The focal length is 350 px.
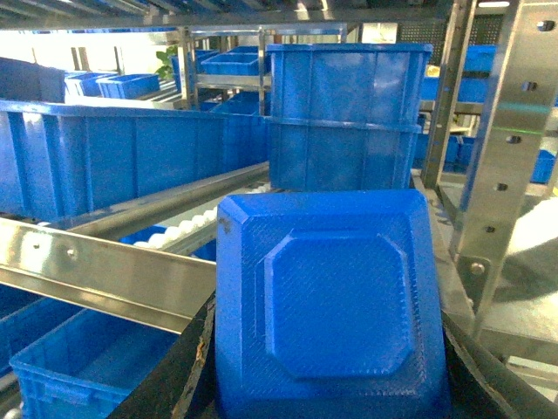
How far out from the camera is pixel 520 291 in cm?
56.0

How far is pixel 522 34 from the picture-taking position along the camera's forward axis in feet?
1.049

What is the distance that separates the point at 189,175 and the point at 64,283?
0.385 m

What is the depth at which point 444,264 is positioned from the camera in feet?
1.333

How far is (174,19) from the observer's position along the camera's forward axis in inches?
49.62

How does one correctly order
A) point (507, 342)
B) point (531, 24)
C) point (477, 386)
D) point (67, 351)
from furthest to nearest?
point (67, 351) > point (507, 342) > point (531, 24) > point (477, 386)

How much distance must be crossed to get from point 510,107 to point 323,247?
1.214ft

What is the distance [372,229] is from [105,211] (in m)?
0.553

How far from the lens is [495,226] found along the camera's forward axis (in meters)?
0.397

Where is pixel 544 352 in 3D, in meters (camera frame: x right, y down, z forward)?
(0.349, 0.183, 0.472)

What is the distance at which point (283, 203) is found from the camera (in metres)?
0.069

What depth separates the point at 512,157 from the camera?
0.365 m

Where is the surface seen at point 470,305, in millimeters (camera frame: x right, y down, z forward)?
(171, 82, 324)

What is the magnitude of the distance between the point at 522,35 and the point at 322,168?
0.545 meters

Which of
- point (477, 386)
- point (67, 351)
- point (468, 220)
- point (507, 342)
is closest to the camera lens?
point (477, 386)

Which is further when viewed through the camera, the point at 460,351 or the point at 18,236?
the point at 18,236

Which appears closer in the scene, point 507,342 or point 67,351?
point 507,342

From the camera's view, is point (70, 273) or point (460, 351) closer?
point (460, 351)

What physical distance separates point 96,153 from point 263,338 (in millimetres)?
566

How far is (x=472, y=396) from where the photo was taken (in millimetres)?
63

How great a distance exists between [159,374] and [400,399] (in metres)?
0.044

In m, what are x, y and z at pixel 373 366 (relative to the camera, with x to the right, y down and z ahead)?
(0.016, 0.028, 0.065)

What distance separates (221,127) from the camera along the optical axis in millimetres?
896
